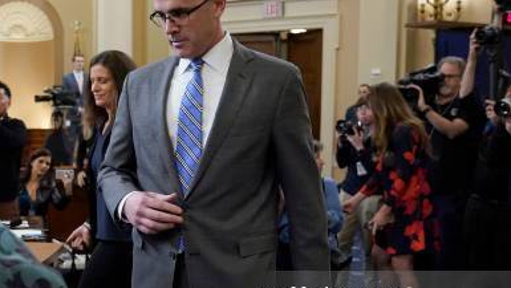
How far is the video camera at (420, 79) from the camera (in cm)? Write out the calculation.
Edge pixels: (400, 90), (442, 76)
True size ≈ 26.5 cm
Size in pixels = √((442 − 400)² + (90 − 76)²) = 44 px
Focal length ≈ 860 px
Depth = focal length × true size ÷ size in pixels = 860 × 26.5 ÷ 44 = 518.0 cm
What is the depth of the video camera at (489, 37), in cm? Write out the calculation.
Edge pixels: (474, 35), (501, 35)
True size ≈ 15.1 cm
Size in pixels = 501 − 474 = 27 px
Depth = focal length × true size ÷ size in pixels = 860 × 15.1 ÷ 27 = 481.0 cm
